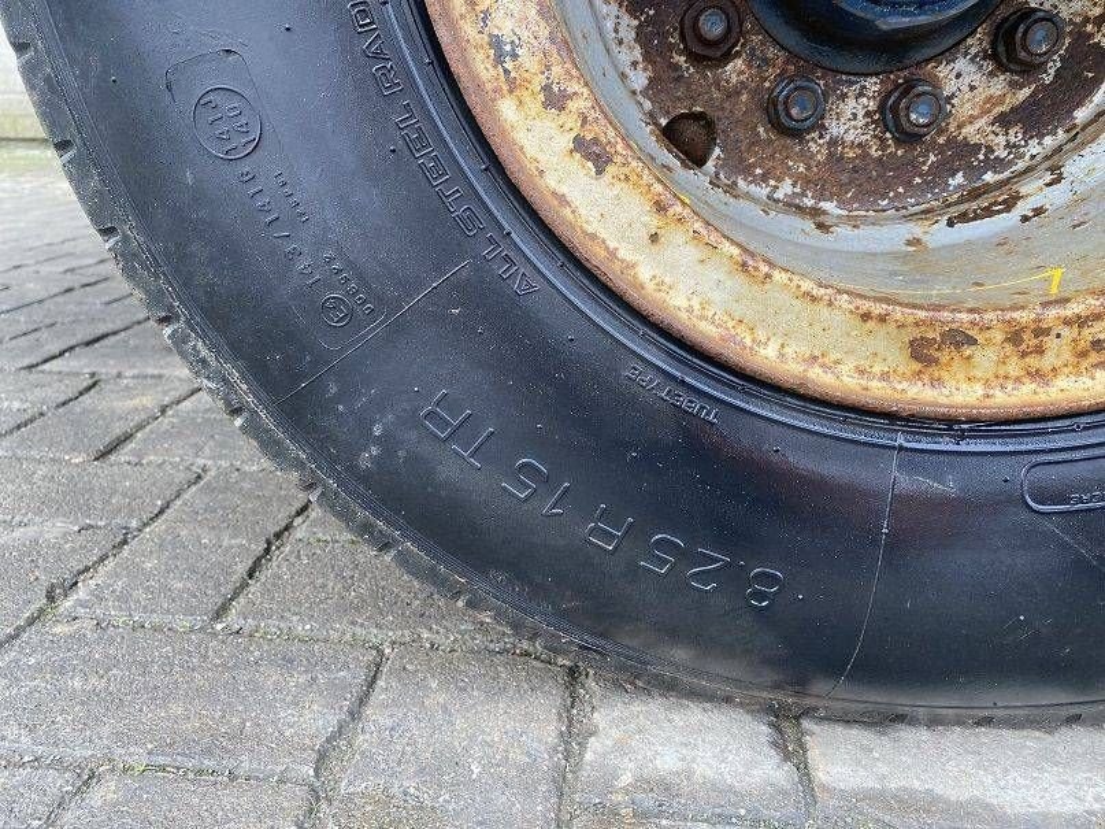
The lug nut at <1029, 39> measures 4.5 cm across.
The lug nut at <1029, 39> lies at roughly 91.9 cm from the camera.
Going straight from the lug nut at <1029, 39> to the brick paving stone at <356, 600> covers 55.1 cm.
